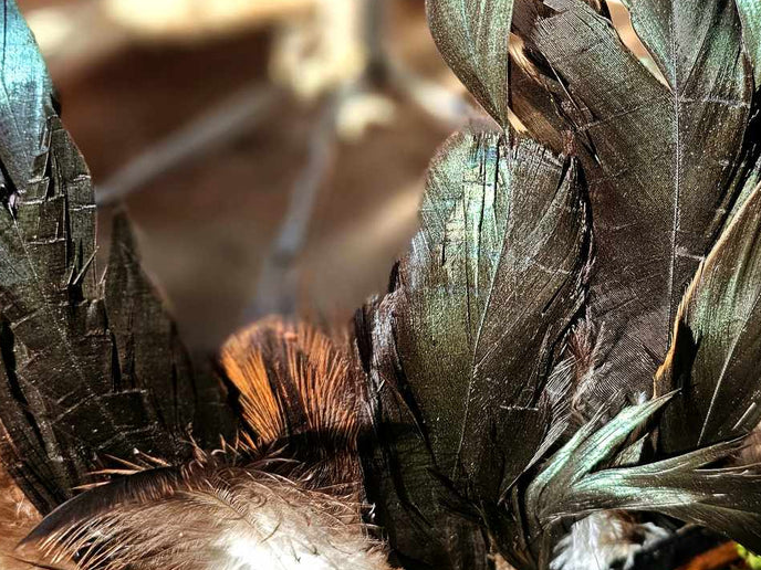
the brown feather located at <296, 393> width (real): 27 millimetres
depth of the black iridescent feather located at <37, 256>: 315 millimetres
